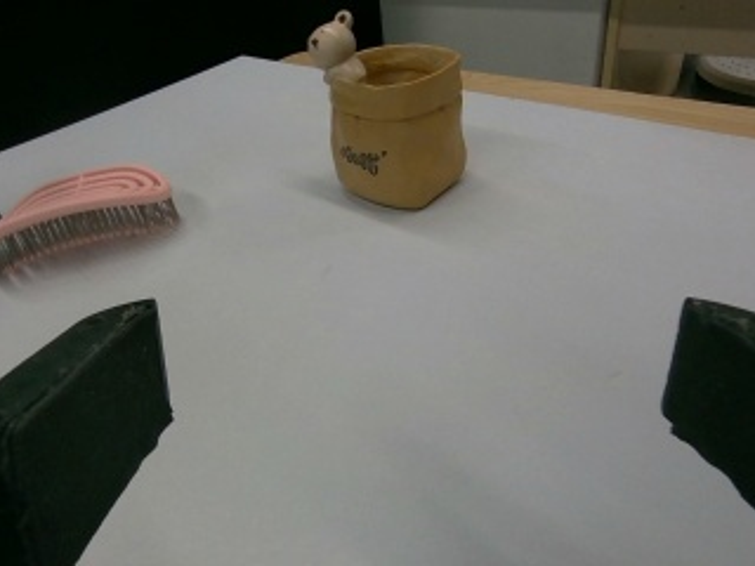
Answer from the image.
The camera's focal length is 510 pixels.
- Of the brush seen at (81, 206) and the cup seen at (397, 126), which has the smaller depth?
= cup
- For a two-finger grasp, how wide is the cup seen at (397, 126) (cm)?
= 7.7
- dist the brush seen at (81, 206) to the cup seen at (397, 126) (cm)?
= 20.5
